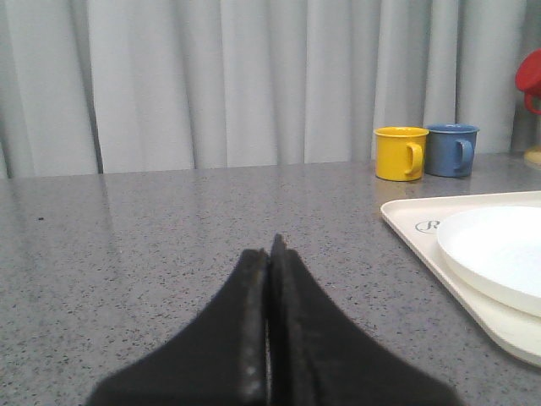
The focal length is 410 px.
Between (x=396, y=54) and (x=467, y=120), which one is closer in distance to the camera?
(x=396, y=54)

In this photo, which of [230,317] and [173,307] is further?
[173,307]

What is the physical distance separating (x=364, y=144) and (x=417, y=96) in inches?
4.78

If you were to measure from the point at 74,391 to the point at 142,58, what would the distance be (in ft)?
1.736

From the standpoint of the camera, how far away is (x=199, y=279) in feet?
1.133

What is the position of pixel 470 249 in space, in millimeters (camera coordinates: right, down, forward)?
(174, 57, 365)

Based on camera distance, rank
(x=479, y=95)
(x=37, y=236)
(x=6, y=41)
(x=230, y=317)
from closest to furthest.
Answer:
(x=230, y=317)
(x=37, y=236)
(x=6, y=41)
(x=479, y=95)

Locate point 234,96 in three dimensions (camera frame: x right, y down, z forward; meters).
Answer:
(-0.060, -0.144, 0.682)

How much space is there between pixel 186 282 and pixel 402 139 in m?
0.371

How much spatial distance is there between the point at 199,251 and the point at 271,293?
30.2 cm

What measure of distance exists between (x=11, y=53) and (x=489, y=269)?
70.4cm

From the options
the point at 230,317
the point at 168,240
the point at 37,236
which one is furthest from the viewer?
the point at 37,236

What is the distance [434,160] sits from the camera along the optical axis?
0.613m

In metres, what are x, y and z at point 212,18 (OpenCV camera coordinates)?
(-0.092, -0.261, 0.655)

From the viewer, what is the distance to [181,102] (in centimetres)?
67.8

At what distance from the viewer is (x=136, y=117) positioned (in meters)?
0.678

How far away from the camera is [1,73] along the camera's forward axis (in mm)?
651

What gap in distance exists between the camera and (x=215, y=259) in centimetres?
38.0

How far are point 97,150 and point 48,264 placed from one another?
358 millimetres

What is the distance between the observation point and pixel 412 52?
2.291 ft

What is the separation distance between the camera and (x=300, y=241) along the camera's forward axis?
0.411m

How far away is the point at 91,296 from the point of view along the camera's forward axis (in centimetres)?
32.8

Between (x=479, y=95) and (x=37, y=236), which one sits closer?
(x=37, y=236)
